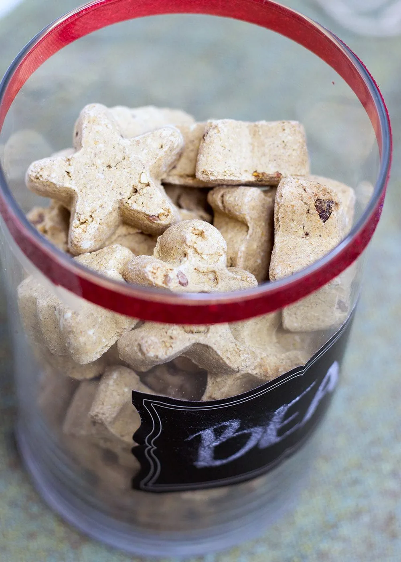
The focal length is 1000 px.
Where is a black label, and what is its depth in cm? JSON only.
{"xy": [233, 427], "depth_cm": 30.0}
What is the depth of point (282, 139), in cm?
31.6
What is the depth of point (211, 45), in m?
0.408
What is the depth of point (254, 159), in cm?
31.4
